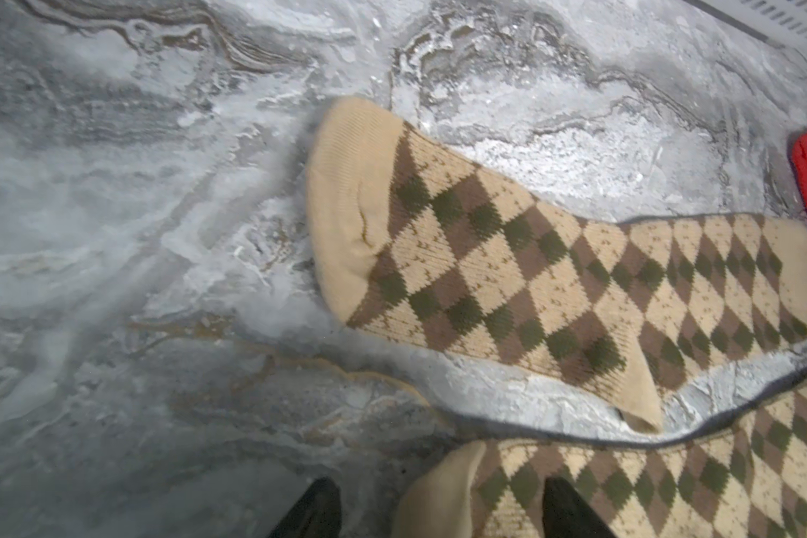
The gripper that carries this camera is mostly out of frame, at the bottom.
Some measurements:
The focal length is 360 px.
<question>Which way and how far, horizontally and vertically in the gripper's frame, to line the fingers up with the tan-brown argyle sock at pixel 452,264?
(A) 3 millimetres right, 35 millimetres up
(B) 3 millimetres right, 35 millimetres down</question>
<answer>A</answer>
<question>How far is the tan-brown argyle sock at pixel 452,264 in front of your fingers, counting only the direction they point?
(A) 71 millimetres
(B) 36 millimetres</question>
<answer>A</answer>
